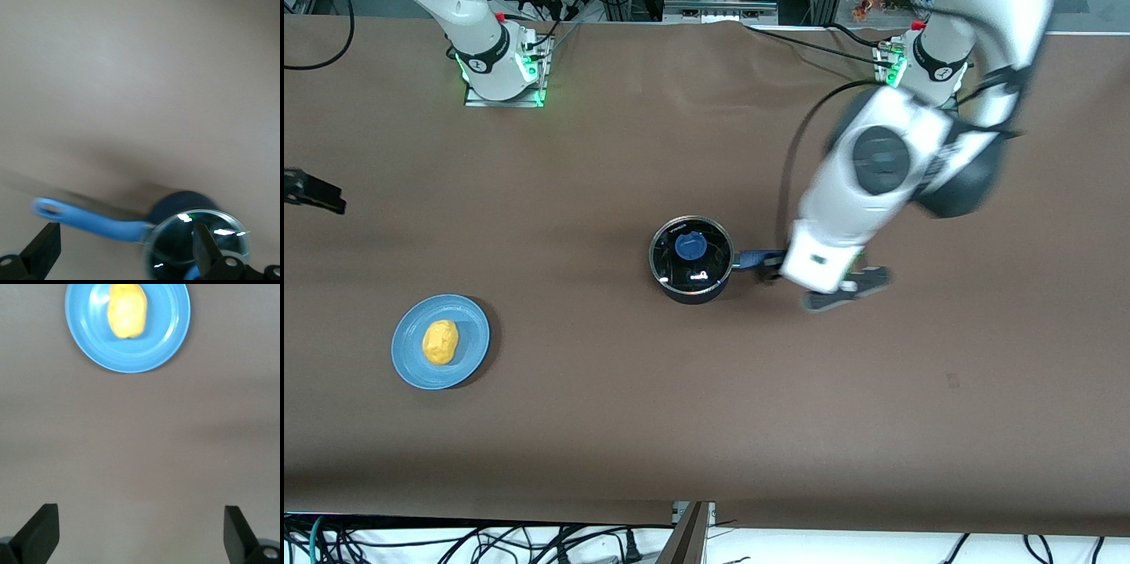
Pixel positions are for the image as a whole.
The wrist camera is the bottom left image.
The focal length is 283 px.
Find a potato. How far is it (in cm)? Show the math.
Location: (126, 307)
Edge pixels: (107, 305), (147, 309)
Apparent size = sqrt((147 - 107)^2 + (309 - 305)^2) = 40 px
Physical size: about 6.1 cm
Depth = focal length * physical size / apparent size = 283 * 6.1 / 40 = 43.2 cm
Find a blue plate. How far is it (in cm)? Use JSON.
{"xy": [167, 328], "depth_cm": 47.3}
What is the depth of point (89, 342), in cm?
47.0
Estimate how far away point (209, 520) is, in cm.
58.9
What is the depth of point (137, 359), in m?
0.482
